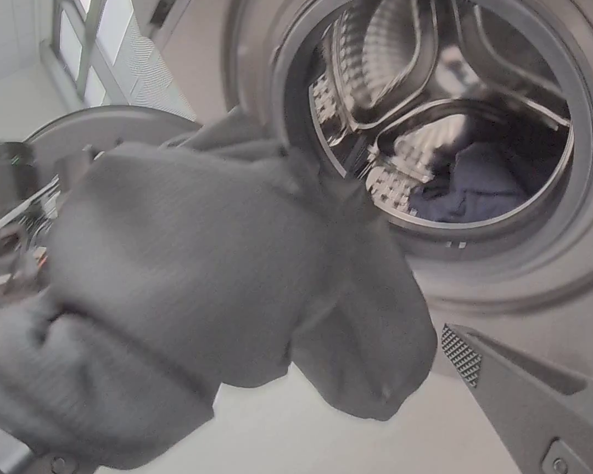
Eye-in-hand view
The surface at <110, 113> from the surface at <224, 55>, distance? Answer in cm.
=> It's about 15.5 centimeters.
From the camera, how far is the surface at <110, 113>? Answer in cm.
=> 28.0 centimeters from the camera.
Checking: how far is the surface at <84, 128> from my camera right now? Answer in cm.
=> Approximately 27.2 centimeters.
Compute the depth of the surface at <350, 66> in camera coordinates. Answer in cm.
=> Somewhere near 49.9 centimeters.
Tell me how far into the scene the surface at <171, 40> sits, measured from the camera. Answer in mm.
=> 303 millimeters, roughly.
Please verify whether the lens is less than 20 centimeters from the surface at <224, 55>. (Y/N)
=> N
